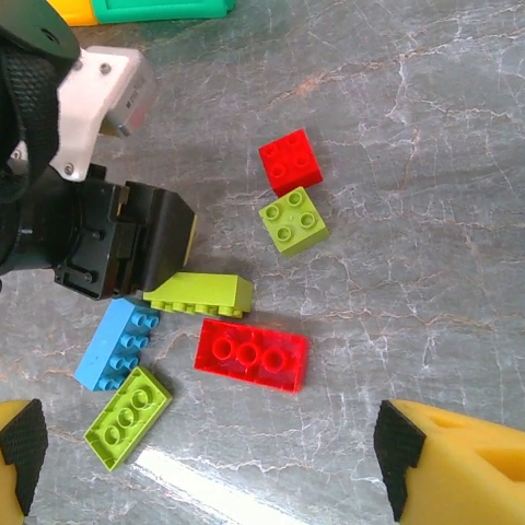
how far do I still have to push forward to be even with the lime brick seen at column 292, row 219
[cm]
17.8
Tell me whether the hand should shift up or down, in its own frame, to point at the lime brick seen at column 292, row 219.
down
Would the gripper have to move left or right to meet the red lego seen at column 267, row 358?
right
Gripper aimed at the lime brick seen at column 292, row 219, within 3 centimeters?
no
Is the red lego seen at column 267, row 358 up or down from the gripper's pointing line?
down
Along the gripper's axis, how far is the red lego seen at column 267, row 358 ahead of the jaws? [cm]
12.9
